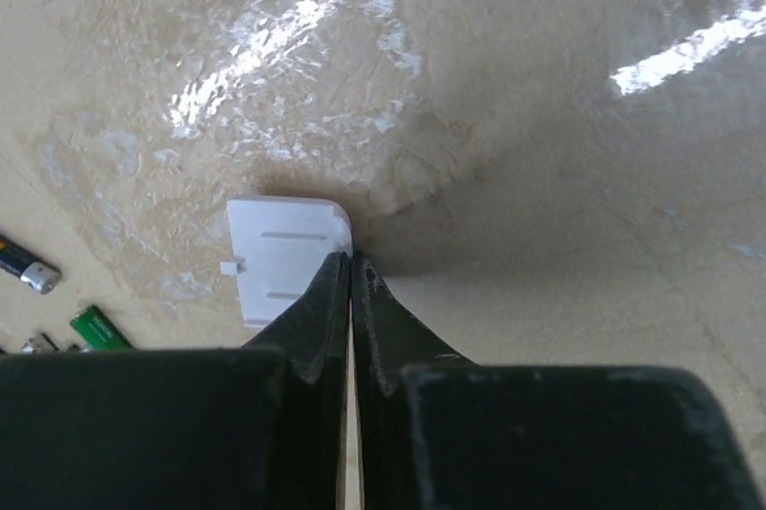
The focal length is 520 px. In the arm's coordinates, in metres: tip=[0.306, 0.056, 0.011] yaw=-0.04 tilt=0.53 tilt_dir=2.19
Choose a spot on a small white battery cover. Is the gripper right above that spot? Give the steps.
Small white battery cover: pixel (278, 264)
Spot straight below the gripper: (354, 260)
Gap right in the image ~ -0.020 m
Gap up in the image ~ -0.001 m
Image right, in the arm's axes = (cos(yaw), sin(yaw)) = (cos(-0.04), sin(-0.04)) = (0.999, -0.040)
Image up, in the arm's axes = (-sin(yaw), cos(yaw)) = (0.040, 0.999)
Move = gap right * image right + gap up * image up = -0.020 * (0.999, -0.040) + (-0.001) * (0.040, 0.999) = (-0.020, 0.000) m
New position = tip + move = (0.306, 0.056) + (-0.020, 0.000) = (0.286, 0.056) m
Length of the move = sqrt((-0.020)**2 + 0.000**2) = 0.02000 m
Lined up (within 0.02 m)? 0.02000 >= 0.02, so no
